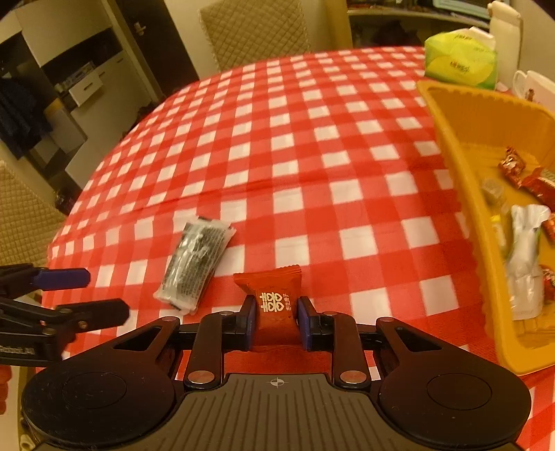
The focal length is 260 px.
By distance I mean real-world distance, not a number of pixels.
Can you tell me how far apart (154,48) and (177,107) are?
2.817 meters

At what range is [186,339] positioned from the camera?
0.087m

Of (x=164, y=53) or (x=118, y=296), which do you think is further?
(x=164, y=53)

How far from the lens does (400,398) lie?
0.046 m

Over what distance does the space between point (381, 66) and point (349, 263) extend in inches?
16.75

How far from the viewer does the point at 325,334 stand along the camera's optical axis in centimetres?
9.0

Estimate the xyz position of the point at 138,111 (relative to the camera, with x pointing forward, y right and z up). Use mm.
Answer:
(2341, -1555, 1438)

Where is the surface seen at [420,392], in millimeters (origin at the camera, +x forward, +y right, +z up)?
(46, 34, -36)

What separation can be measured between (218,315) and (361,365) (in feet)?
0.176

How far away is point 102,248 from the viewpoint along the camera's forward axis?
0.279m

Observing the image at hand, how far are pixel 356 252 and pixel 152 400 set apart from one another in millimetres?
182

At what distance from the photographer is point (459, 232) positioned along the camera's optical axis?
183 mm

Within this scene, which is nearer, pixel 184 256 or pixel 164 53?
pixel 184 256

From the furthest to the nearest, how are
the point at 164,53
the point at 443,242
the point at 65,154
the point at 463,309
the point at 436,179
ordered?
the point at 164,53, the point at 65,154, the point at 436,179, the point at 443,242, the point at 463,309

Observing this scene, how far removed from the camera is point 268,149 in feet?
0.989

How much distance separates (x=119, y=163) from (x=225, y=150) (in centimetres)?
24.4

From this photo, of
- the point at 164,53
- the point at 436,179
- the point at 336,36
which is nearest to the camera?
the point at 436,179

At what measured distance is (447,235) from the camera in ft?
0.606

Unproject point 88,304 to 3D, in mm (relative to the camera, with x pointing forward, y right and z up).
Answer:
(127, -118, -40)

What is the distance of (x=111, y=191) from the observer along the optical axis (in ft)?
1.172

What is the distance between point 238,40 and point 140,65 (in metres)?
2.231

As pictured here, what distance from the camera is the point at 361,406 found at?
0.151 ft

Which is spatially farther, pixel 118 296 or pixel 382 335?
pixel 118 296
